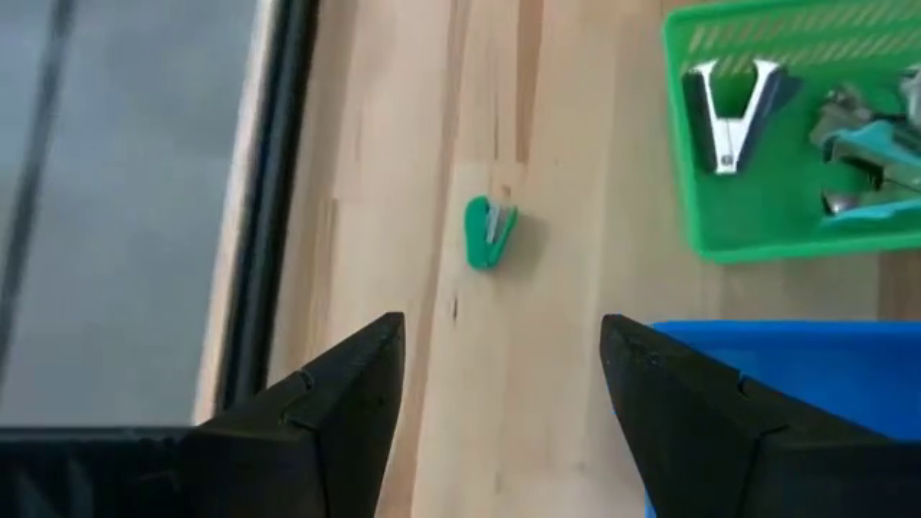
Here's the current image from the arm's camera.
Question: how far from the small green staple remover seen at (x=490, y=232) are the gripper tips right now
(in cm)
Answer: 14.5 cm

